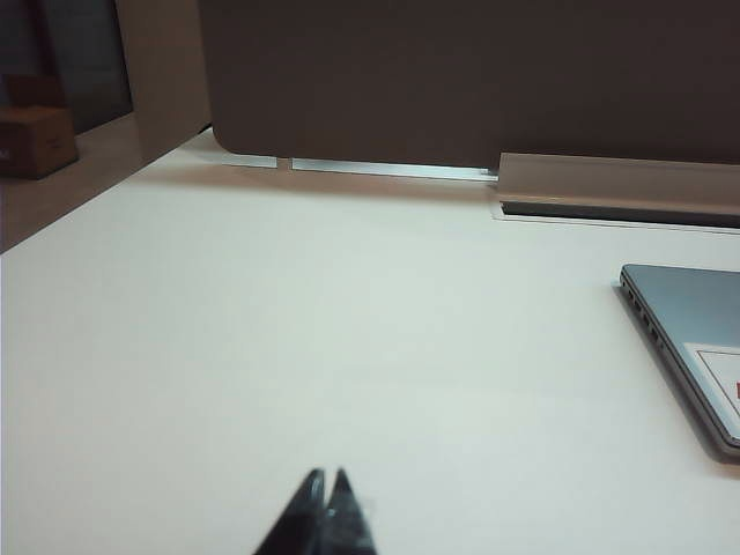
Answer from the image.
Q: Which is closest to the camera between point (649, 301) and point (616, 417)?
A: Point (616, 417)
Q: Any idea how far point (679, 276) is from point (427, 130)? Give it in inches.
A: 15.7 inches
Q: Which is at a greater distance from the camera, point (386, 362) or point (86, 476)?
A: Point (386, 362)
